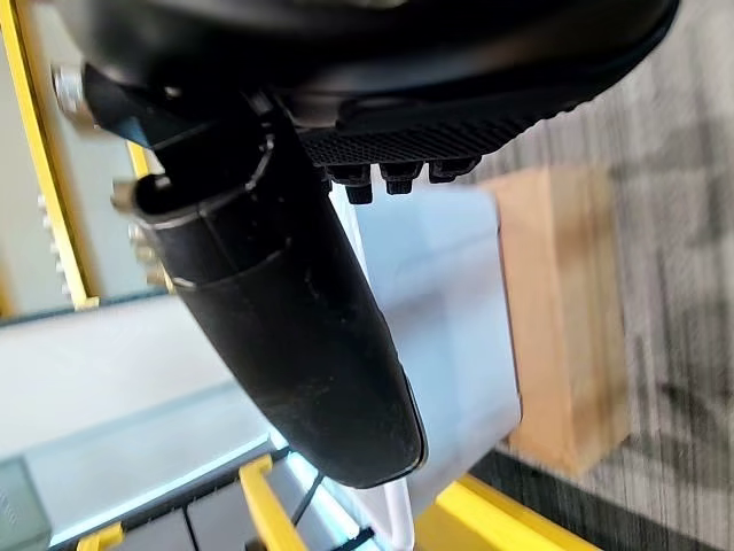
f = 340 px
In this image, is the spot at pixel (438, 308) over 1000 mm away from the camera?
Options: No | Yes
No
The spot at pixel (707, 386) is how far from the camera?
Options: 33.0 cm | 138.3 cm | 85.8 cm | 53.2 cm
53.2 cm
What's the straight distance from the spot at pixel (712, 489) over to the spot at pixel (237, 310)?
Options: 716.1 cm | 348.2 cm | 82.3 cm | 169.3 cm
82.3 cm
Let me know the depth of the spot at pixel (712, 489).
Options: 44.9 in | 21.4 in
21.4 in
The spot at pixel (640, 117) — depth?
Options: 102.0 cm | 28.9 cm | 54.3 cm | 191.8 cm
54.3 cm
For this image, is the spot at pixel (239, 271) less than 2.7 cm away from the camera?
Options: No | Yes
No
